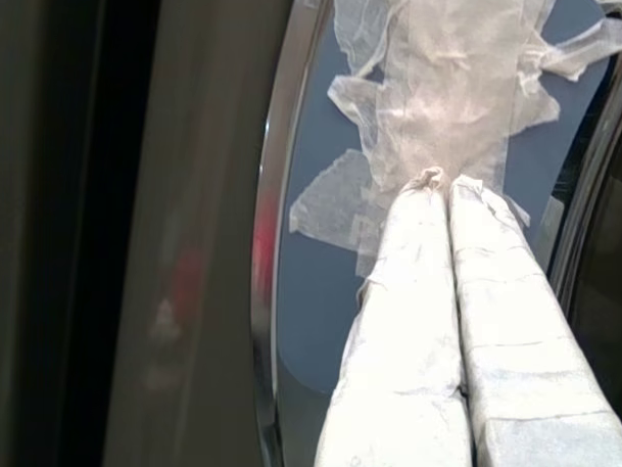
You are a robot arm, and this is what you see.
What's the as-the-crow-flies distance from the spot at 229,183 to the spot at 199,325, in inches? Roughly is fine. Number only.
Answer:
2
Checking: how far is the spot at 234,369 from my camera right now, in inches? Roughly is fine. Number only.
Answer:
9
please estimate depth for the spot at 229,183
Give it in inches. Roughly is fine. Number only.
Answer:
9
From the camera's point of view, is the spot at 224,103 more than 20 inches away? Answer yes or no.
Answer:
No
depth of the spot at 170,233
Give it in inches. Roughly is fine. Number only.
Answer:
9
